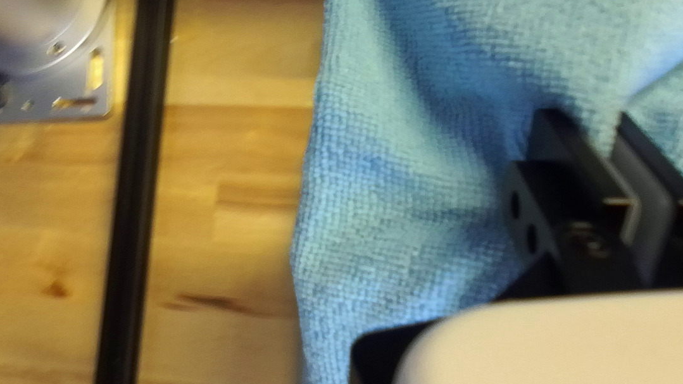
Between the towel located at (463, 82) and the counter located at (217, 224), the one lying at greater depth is the counter.
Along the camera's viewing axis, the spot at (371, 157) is 16.9 centimetres out.
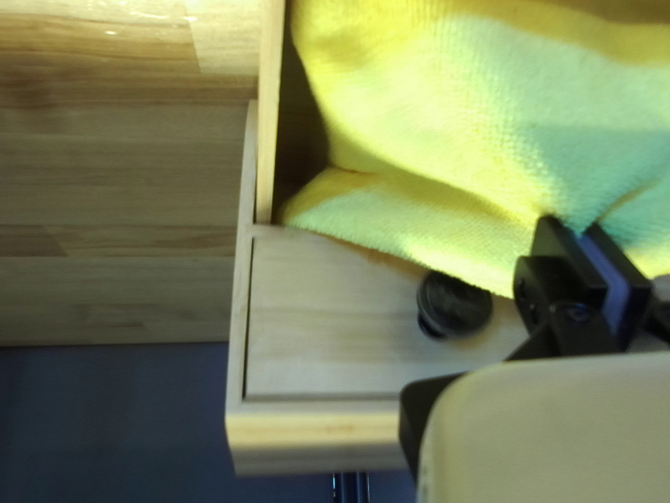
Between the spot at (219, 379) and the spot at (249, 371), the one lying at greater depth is the spot at (219, 379).
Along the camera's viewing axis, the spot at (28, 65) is 24.3 centimetres out.
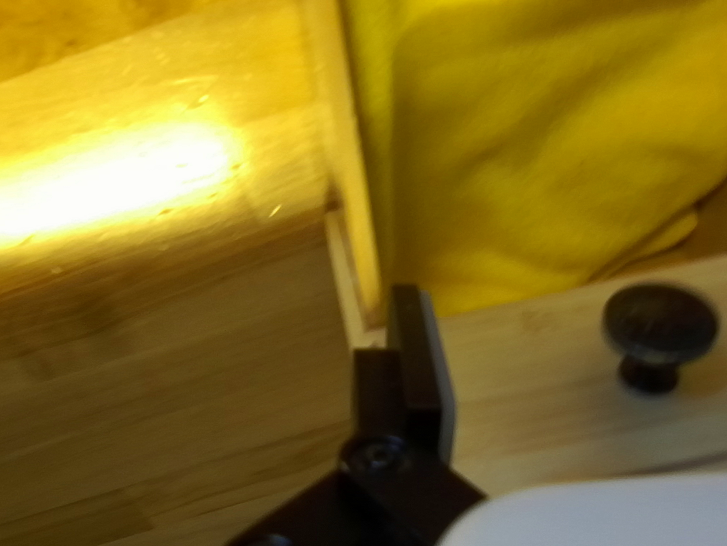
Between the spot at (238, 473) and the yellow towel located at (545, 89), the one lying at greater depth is the spot at (238, 473).
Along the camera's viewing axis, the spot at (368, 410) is 11.6 centimetres out.
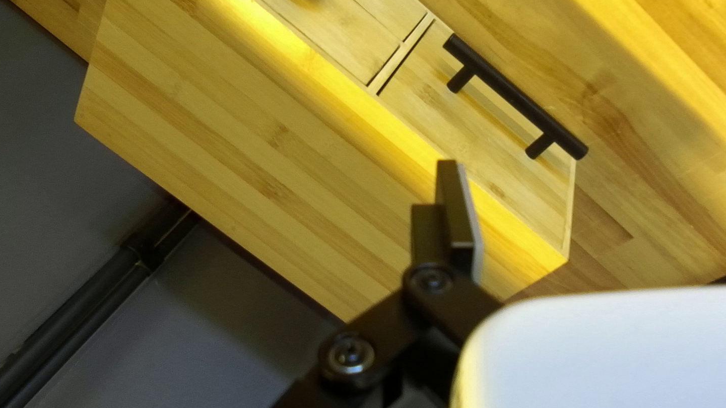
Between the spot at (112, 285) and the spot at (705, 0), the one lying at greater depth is the spot at (112, 285).
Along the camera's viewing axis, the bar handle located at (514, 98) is 35.7 centimetres out.
